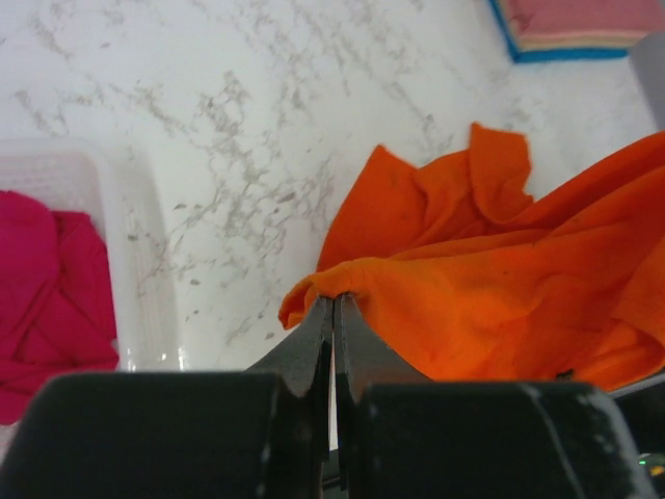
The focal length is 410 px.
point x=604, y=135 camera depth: 639 mm
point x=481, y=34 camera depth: 631 mm
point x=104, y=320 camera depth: 405 mm
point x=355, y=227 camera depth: 512 mm
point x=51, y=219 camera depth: 407 mm
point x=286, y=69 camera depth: 546 mm
